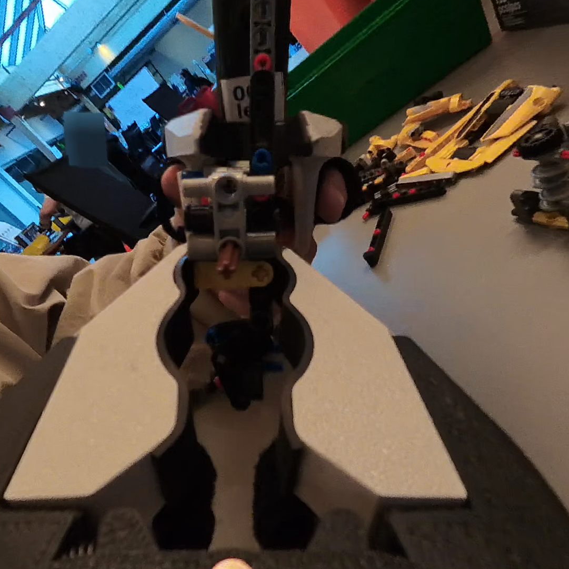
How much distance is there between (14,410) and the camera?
0.071m

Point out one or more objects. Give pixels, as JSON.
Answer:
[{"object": "yellow car shell", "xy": [483, 123]}]

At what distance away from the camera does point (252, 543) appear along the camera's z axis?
0.227 metres

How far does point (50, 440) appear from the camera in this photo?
67mm

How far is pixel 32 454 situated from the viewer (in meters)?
0.064

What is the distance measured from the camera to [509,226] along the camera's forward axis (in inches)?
11.67

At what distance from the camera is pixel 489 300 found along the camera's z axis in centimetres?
25.9

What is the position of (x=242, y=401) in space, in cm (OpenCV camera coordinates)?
(-1.5, 4.1, 14.6)

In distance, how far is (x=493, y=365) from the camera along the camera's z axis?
0.746ft

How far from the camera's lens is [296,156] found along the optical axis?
0.170m
